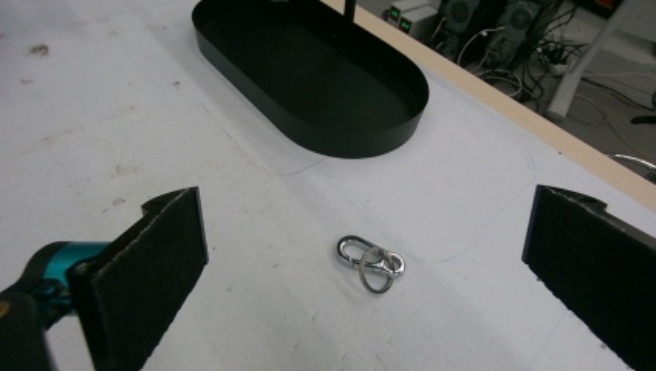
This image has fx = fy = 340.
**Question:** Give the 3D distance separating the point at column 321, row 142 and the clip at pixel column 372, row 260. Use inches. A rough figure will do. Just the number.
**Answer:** 4

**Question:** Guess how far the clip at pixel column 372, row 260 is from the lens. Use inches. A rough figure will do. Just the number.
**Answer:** 9

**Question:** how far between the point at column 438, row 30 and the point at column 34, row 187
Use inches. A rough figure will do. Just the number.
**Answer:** 63

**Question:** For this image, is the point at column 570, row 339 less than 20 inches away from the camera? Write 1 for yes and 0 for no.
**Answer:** 1

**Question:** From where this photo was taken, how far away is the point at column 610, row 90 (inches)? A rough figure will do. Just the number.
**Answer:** 64

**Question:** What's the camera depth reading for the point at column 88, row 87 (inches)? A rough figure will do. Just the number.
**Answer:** 13

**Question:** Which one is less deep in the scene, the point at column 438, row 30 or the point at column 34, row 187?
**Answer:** point at column 34, row 187

